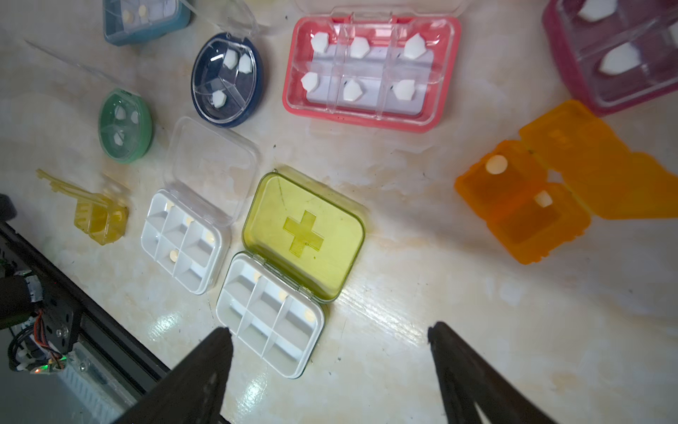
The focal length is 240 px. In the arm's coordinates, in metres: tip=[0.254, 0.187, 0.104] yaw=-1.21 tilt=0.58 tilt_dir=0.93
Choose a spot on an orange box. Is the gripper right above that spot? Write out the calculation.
Orange box: at (521, 205)
Spot straight below the gripper: (374, 279)
Error right in the picture ≈ 0.088 m
Error up in the picture ≈ 0.053 m
Picture right, in the arm's axes = (cos(yaw), sin(yaw)) = (cos(-1.21), sin(-1.21)) = (0.353, -0.936)
Picture up, in the arm's axes = (-sin(yaw), cos(yaw)) = (0.936, 0.353)
Move = error right * picture right + error up * picture up = 0.088 * (0.353, -0.936) + 0.053 * (0.936, 0.353) = (0.081, -0.064) m
Goal = tip + move = (0.254, 0.187) + (0.081, -0.064) = (0.335, 0.123) m
Length of the move = sqrt(0.081^2 + (-0.064)^2) = 0.103 m
Lined up (within 0.02 m)? 0.103 >= 0.02, so no
